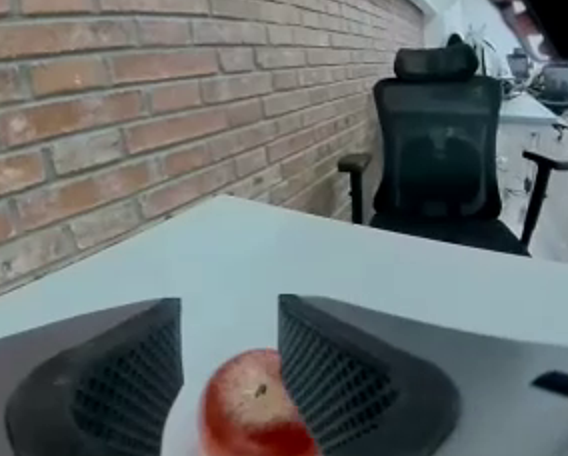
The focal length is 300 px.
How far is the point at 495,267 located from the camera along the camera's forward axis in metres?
0.342

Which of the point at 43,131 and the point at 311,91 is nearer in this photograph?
the point at 43,131

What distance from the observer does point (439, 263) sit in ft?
1.194

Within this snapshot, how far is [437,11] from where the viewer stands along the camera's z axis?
2.082m

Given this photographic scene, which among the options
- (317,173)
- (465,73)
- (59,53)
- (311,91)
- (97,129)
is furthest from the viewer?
(465,73)

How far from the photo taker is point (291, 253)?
41.2cm

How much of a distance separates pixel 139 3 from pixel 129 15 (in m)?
0.030

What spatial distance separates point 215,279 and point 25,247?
0.264m

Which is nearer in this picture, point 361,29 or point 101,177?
point 101,177

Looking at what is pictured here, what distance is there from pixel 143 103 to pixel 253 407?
1.464 ft

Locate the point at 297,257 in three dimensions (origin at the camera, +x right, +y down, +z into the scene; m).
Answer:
(0.017, 0.038, 0.405)

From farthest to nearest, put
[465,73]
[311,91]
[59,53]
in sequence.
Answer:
[465,73]
[311,91]
[59,53]

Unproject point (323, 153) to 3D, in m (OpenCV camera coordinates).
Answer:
(0.128, -0.236, 0.949)

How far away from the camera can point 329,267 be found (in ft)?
1.248

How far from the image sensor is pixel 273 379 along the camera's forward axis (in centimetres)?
16.4

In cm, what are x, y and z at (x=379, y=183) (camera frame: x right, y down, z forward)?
(40.2, -18.0, 126.1)

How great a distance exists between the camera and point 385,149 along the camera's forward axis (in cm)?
116.2

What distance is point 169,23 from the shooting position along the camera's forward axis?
0.410 m

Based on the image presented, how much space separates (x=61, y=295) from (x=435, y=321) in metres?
0.429

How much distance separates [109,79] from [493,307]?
56.2 cm

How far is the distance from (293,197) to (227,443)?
73.4 centimetres

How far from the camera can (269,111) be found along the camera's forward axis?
68.5 cm

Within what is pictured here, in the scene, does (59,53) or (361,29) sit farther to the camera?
(361,29)
